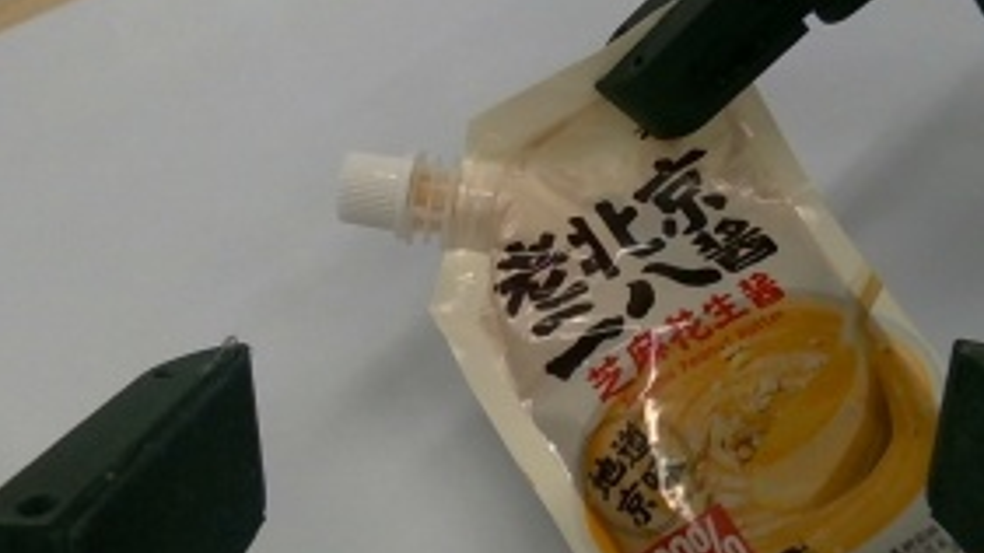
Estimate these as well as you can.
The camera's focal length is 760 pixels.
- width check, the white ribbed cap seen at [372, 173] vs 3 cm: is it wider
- No
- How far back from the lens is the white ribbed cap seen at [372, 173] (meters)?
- 0.177 m
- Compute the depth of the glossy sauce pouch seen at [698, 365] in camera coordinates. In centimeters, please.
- 16.0 cm
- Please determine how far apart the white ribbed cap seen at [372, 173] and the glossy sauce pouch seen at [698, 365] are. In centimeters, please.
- 8.6 cm
